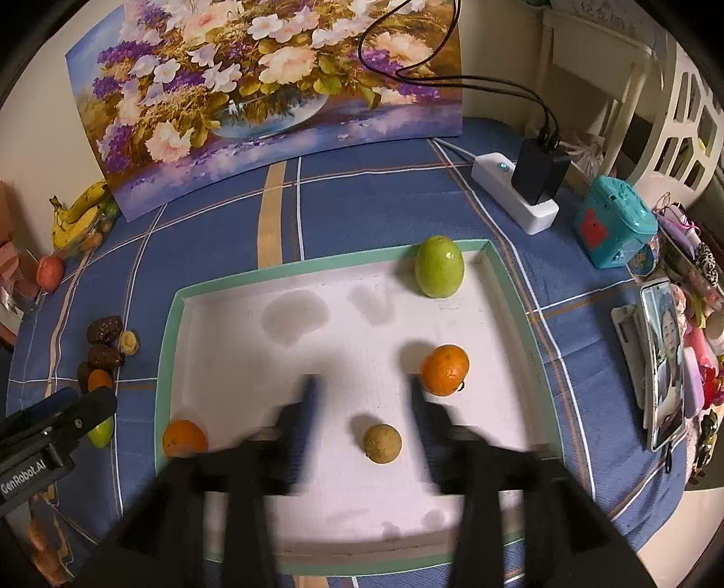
Q1. camera frame is x forward, y left, z up. where is the flower painting, in centimeters?
A1. (25.8, 10.5, 29.9)

